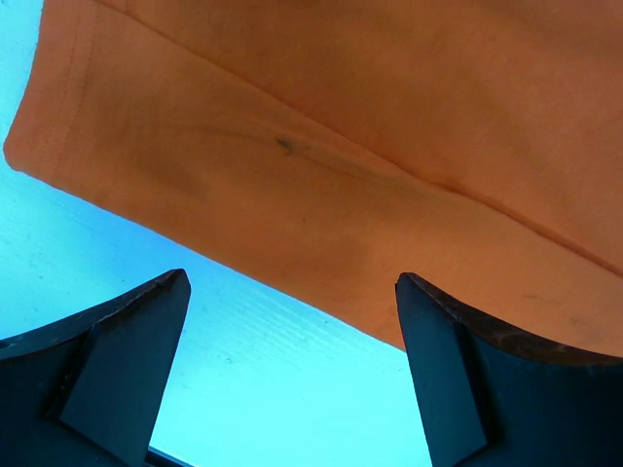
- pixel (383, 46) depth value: 0.14 m
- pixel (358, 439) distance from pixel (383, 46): 0.24 m
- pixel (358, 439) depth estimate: 0.26 m
